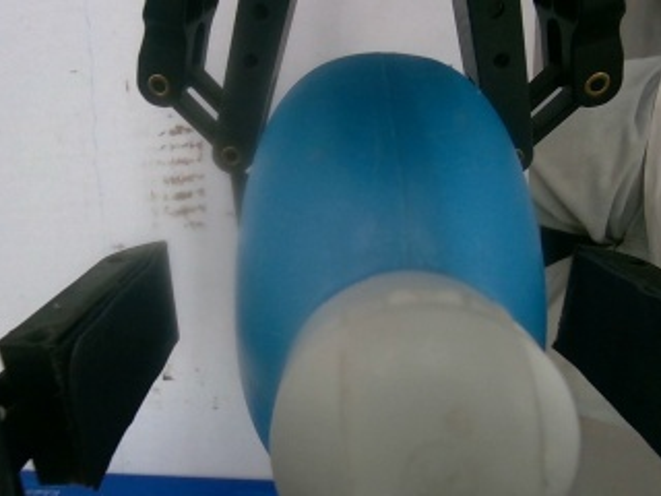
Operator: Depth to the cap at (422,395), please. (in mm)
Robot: Close to 33 mm.
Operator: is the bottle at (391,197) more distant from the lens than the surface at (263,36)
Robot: no
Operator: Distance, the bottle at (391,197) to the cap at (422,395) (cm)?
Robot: ~2.5 cm
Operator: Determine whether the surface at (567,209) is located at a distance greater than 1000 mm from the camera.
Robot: no
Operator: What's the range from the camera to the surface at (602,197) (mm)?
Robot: Close to 436 mm.
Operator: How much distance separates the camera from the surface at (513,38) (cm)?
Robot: 8.3 cm from the camera.
